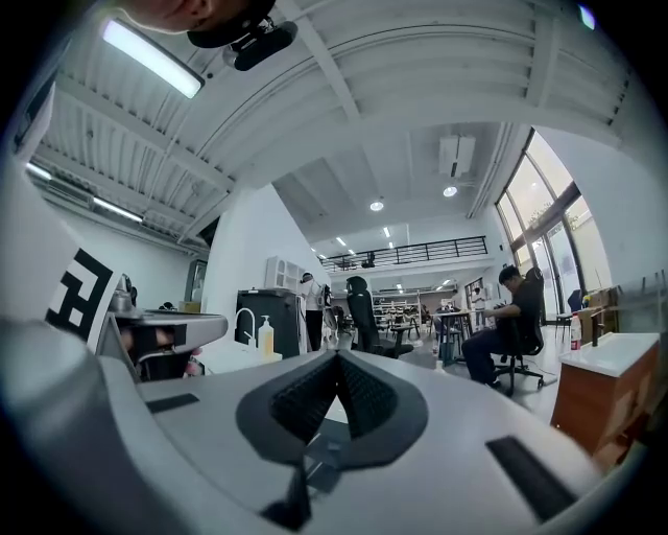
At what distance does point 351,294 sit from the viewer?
1630 mm

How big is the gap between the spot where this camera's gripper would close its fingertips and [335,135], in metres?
1.743

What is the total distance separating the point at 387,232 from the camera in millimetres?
7304

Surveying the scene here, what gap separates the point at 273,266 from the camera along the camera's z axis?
2941 millimetres

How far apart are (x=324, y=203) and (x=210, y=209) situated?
18.525 feet

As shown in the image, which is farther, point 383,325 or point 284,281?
point 383,325

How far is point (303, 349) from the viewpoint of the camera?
1684 millimetres

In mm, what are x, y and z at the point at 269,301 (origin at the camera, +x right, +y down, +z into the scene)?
(-669, 296, 1490)

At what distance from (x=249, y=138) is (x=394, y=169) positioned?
17.968ft

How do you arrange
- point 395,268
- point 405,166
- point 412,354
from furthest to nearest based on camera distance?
point 395,268, point 405,166, point 412,354

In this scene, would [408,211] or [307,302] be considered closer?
[307,302]

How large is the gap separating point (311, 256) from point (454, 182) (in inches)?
241.68

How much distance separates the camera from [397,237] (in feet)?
24.097

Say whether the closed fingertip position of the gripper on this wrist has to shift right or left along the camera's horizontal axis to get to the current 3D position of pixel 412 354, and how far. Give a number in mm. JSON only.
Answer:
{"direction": "right", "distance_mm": 1467}

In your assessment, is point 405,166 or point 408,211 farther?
point 408,211

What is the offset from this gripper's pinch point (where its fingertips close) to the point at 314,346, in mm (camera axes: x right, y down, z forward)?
(-403, 1319, 2626)

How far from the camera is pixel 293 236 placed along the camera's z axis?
3891mm

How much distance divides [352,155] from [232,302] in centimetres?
573.8

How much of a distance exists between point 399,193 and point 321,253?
5046mm

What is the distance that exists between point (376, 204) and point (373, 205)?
131mm

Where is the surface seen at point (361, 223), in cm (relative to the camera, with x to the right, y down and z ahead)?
(116.4, -229.5, 721.9)

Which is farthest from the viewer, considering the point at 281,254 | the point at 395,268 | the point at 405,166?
the point at 395,268

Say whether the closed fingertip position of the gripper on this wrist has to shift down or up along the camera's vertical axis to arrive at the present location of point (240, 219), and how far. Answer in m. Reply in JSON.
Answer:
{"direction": "up", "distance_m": 0.652}

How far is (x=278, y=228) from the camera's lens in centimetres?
337.5

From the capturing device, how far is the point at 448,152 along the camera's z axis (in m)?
3.587

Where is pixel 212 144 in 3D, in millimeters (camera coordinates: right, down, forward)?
(-1493, -1523, 1288)

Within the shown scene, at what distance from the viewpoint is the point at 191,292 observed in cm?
252.0
